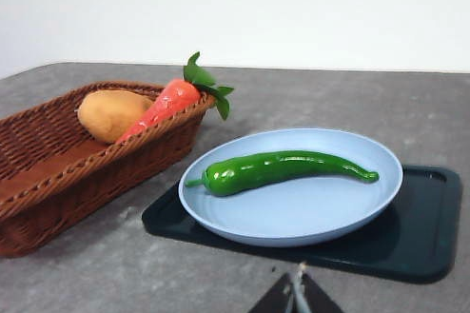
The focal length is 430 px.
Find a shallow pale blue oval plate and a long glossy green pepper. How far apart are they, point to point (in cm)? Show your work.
Shallow pale blue oval plate: at (304, 211), depth ≈ 37.5 cm
Long glossy green pepper: at (231, 176), depth ≈ 39.0 cm
Offset across the image ≈ 7.4 cm
Depth offset = 39.0 - 37.5 = 1.5 cm
Straight-line distance = sqrt(offset across the image^2 + depth offset^2) = sqrt(7.4^2 + 1.5^2) = 7.6 cm
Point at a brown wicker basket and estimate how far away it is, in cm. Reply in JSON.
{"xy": [34, 188], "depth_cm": 32.7}
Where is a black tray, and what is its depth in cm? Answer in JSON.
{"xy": [408, 244], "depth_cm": 33.2}
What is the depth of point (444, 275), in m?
0.303
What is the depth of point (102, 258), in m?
0.350
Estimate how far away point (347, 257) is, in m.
0.321
